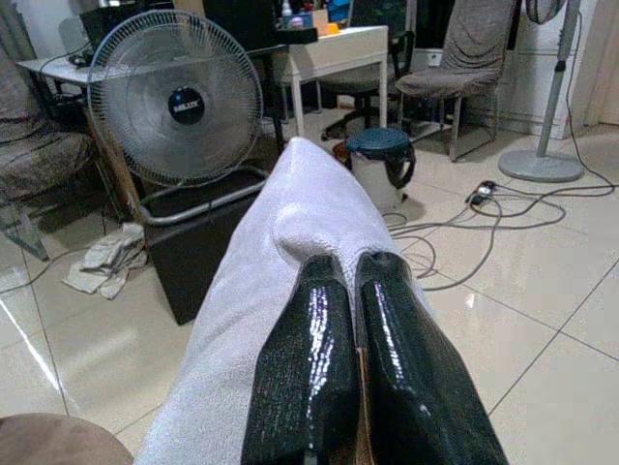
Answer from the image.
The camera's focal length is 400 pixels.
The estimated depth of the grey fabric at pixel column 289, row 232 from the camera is 12.5 centimetres.
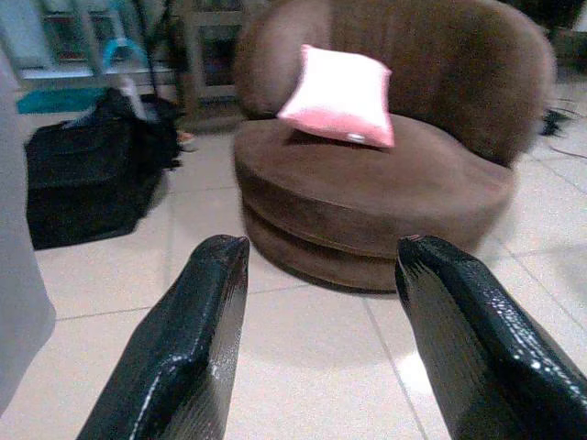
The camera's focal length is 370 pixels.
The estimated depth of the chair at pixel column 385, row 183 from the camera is 83.0 centimetres.
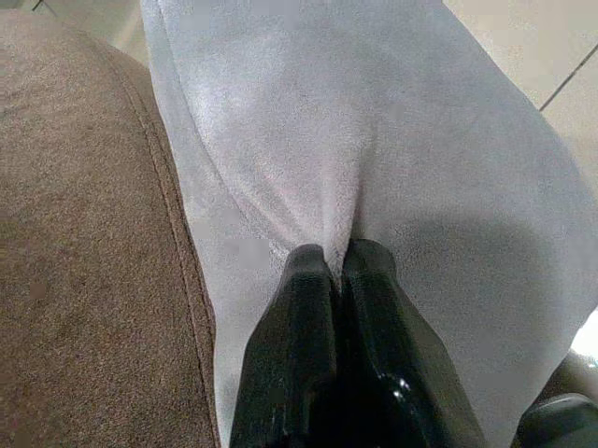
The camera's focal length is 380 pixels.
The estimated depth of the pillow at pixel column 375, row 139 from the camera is 10.9 centimetres.
